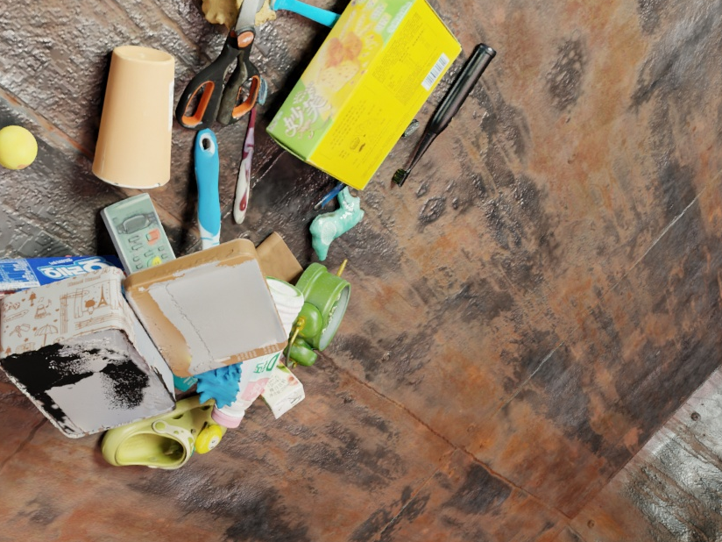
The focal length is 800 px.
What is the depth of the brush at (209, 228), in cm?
91.6
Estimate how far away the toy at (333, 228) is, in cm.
106.7
